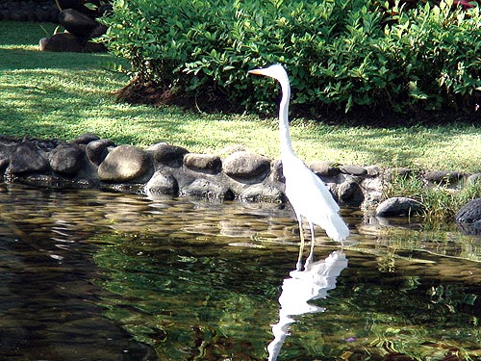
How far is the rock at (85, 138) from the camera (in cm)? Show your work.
Edges: (72, 143), (96, 134)
True size ≈ 24.6 cm
Size in the image = √((96 − 72)² + (143 − 134)²) = 26 px
Focal length ≈ 1650 px
Distance = focal length × true size ÷ size in the image = 1650 × 24.6 ÷ 26 = 1561.2 cm
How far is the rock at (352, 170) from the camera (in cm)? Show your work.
Edges: (340, 169), (367, 171)
True size ≈ 24.2 cm
Size in the image = √((367 − 340)² + (171 − 169)²) = 27 px
Distance = focal length × true size ÷ size in the image = 1650 × 24.2 ÷ 27 = 1478.9 cm
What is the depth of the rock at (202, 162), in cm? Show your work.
Edges: (182, 160), (221, 165)
True size ≈ 35.9 cm
Size in the image = √((221 − 182)² + (165 − 160)²) = 39 px
Distance = focal length × true size ÷ size in the image = 1650 × 35.9 ÷ 39 = 1518.8 cm
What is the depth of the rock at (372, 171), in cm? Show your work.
Edges: (364, 168), (379, 168)
True size ≈ 13.5 cm
Size in the image = 379 − 364 = 15 px
Distance = focal length × true size ÷ size in the image = 1650 × 13.5 ÷ 15 = 1485.0 cm
